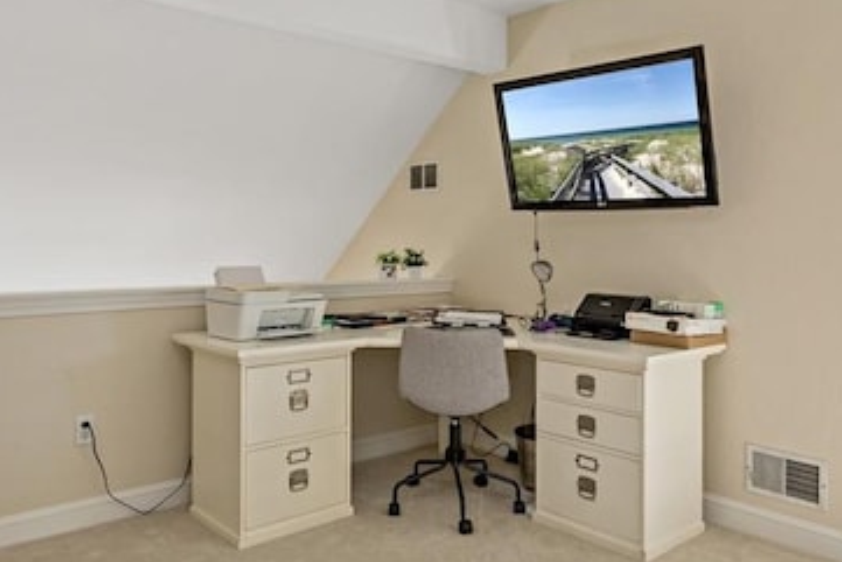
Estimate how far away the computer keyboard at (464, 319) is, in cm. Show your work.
Edges: (432, 319), (505, 319)
Real size ≈ 33.8 cm
Size in the image = 505 - 432 = 73 px
Focal length ≈ 750 px
Distance = focal length × real size / size in the image = 750 × 33.8 / 73 = 347.3 cm
